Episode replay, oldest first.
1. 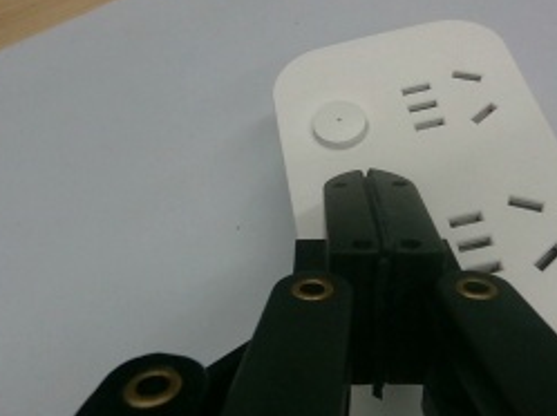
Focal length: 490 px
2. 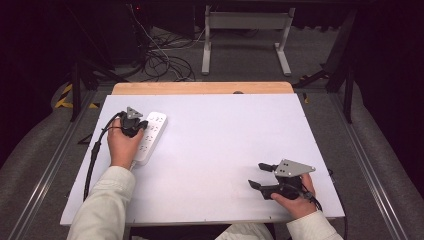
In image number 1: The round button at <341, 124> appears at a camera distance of 126 mm.
